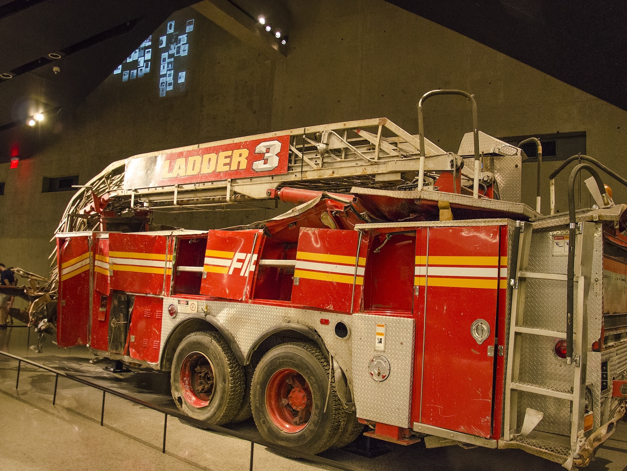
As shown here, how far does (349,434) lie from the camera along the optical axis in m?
5.23

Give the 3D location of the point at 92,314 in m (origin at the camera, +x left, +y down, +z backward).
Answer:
(3.60, 1.29, -8.05)

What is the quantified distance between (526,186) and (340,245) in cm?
617

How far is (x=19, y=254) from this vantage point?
18.0 meters

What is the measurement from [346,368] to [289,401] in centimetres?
100

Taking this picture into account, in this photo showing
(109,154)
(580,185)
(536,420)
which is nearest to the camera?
(536,420)

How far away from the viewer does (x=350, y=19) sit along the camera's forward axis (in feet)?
38.8

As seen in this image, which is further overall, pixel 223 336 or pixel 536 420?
pixel 223 336

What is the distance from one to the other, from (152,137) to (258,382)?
11.2 meters

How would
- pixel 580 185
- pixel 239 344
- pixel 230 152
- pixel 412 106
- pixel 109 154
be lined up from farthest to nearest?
pixel 109 154 → pixel 412 106 → pixel 580 185 → pixel 230 152 → pixel 239 344

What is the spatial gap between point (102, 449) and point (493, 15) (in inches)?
311

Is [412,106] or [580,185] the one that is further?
[412,106]

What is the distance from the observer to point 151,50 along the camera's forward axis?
51.5 feet

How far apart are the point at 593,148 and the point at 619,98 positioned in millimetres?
1341

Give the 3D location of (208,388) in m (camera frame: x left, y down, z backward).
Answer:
(1.38, 2.00, -6.52)

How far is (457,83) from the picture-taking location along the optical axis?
34.7 ft

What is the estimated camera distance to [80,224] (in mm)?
9823

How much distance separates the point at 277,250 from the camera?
6529mm

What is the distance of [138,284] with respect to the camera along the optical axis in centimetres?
732

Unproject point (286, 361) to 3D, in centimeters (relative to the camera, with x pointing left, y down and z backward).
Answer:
(29, 136, -538)

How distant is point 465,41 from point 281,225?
7.06 metres

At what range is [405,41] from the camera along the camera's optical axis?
1111cm

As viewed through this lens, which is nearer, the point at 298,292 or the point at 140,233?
the point at 298,292
